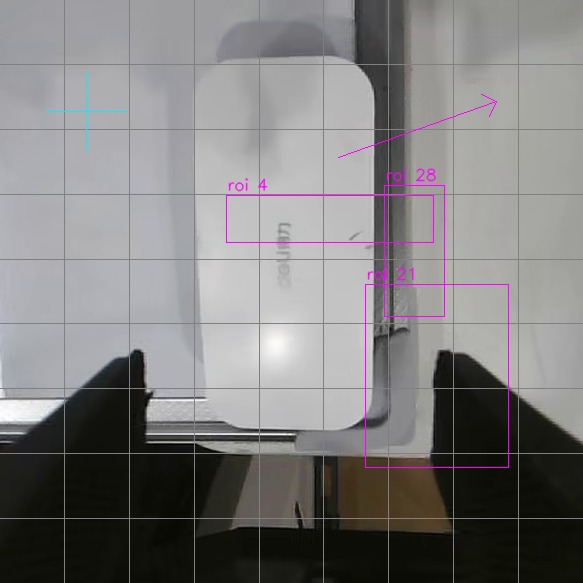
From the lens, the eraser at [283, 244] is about 20.9 centimeters away.
